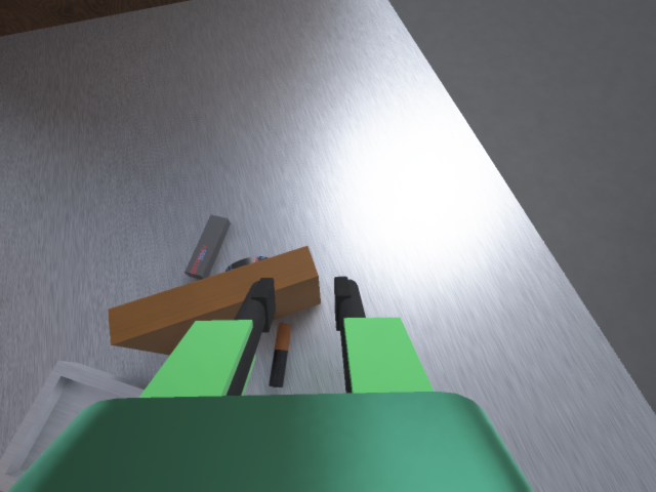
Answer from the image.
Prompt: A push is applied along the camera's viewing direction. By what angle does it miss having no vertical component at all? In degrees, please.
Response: 67°

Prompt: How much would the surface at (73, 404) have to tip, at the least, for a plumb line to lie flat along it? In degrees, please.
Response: 90°

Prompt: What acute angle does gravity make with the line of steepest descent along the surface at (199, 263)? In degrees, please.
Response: 90°

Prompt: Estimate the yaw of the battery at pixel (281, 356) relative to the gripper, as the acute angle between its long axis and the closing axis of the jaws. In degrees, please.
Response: 83°

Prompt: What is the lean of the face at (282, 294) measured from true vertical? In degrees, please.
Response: 0°

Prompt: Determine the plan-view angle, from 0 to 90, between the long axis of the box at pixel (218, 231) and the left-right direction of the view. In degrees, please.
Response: 76°

